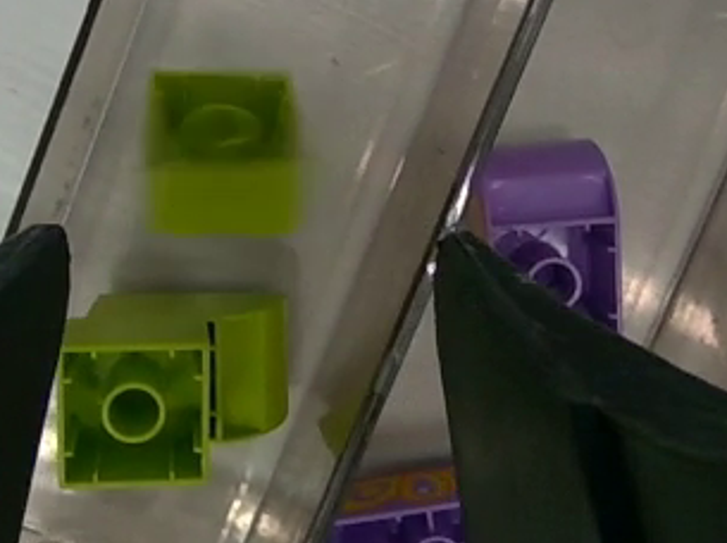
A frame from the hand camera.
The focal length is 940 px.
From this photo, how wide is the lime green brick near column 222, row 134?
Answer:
36mm.
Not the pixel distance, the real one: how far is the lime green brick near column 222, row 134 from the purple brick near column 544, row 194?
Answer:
77mm.
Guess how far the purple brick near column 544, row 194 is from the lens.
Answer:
214mm.
